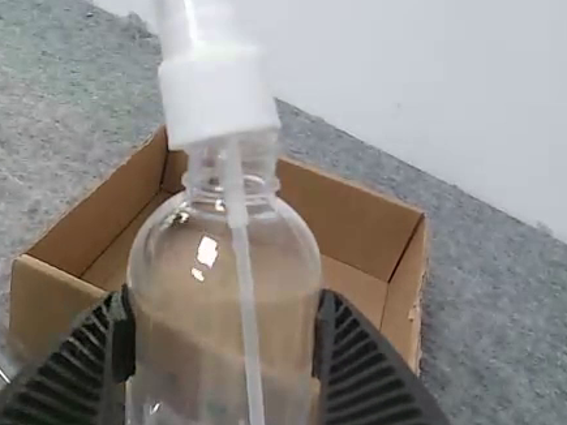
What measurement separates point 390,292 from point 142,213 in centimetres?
16.0

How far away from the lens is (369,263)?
36.7 centimetres

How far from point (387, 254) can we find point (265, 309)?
0.826ft

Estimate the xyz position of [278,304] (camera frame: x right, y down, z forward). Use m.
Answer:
(-0.001, 0.018, 0.119)

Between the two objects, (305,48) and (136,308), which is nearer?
(136,308)

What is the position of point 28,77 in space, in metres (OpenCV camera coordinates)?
(-0.200, -0.106, 0.447)

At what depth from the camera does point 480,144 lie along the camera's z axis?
51.1cm

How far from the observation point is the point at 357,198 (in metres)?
0.352

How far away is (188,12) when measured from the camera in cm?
10.4

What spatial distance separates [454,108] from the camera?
507 millimetres

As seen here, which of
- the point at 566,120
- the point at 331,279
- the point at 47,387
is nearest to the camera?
the point at 47,387

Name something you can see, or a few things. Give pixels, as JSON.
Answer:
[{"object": "clear bottle", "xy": [217, 266]}]

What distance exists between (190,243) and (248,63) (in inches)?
1.45

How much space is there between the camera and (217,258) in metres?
0.115

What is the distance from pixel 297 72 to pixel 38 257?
35.8 centimetres

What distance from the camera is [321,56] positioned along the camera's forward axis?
544 mm

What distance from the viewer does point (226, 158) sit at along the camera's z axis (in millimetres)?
109

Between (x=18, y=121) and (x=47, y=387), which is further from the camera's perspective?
(x=18, y=121)
